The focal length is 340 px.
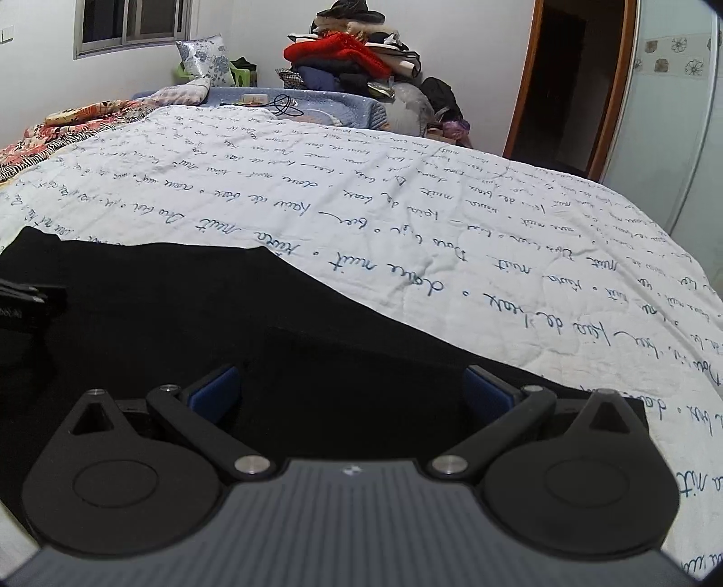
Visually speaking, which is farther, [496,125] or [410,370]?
[496,125]

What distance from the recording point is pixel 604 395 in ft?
0.234

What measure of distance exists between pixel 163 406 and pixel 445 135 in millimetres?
2487

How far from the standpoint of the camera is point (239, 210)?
31.3cm

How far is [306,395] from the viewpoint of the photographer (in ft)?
0.509

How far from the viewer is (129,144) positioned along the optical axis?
512 mm

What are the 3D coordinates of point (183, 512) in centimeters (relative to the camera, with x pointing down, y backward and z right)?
(3.6, -4.0, -2.7)

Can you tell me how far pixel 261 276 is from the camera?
0.220 meters

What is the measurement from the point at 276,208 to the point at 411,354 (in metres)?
0.214

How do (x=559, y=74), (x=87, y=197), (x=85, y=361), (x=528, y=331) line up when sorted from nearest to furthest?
(x=85, y=361)
(x=528, y=331)
(x=87, y=197)
(x=559, y=74)

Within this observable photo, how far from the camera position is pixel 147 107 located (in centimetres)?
103.8

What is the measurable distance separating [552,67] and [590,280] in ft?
13.194

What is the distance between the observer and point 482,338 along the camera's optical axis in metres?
0.211

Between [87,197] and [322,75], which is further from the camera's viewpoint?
[322,75]

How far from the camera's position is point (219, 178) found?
0.379 metres

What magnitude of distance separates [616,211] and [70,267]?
772 millimetres

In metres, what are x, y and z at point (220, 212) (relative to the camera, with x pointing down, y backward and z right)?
(-0.075, -0.308, -0.130)

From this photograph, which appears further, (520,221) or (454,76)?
(454,76)

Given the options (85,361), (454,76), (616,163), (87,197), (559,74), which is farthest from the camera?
(559,74)

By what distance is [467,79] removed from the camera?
7.038 feet

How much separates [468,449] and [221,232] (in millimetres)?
269

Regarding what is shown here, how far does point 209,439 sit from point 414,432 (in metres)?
0.105

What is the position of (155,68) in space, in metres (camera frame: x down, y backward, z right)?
(-1.721, -1.876, -1.541)
